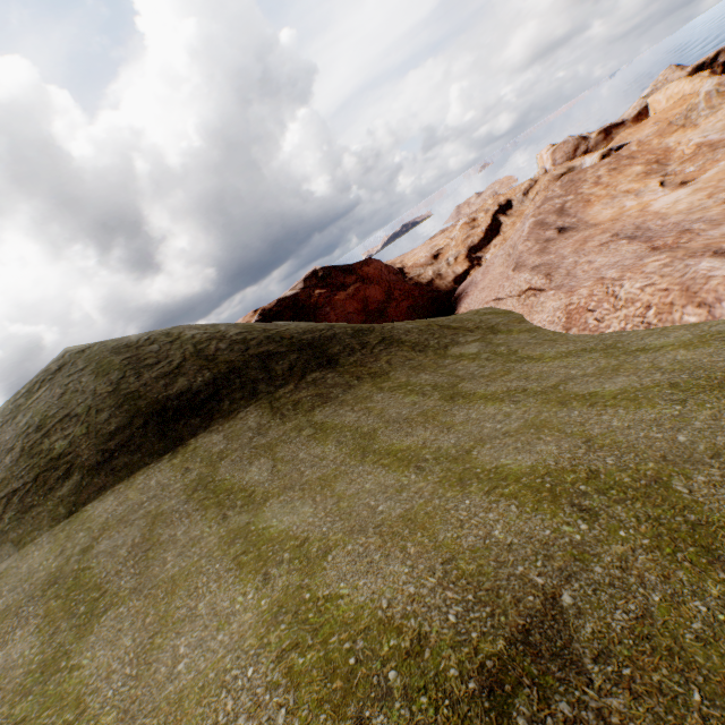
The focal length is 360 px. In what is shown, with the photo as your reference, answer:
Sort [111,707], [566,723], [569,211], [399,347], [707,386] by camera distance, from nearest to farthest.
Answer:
1. [566,723]
2. [111,707]
3. [707,386]
4. [399,347]
5. [569,211]

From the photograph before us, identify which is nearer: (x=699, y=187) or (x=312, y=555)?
(x=312, y=555)

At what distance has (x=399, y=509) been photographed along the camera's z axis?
5613 millimetres

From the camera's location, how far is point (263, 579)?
5.21 m

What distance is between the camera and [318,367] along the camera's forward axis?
14.1 meters

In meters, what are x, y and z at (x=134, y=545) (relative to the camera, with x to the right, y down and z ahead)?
(-4.93, 3.95, 7.82)

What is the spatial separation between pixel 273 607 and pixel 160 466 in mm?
8138

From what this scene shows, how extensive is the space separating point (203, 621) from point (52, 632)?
367 cm

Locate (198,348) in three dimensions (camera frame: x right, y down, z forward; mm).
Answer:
(-6999, -605, 15500)

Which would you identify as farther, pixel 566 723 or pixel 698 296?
pixel 698 296

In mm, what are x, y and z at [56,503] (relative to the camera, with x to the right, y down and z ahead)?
(-8777, 4040, 10383)

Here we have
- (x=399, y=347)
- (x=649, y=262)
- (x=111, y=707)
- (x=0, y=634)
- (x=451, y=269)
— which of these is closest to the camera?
(x=111, y=707)

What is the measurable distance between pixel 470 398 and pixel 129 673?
8.30 m

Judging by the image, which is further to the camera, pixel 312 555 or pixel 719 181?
pixel 719 181

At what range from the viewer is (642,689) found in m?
2.57

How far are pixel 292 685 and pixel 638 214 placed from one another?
2268 cm

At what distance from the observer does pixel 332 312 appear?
29000 millimetres

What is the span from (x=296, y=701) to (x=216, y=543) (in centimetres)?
455

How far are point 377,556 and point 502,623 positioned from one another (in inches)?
71.0

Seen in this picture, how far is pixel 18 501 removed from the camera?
10656 mm

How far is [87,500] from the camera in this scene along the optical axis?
10328mm

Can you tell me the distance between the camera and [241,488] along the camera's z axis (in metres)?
8.62

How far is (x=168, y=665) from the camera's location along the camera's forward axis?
4.32 metres
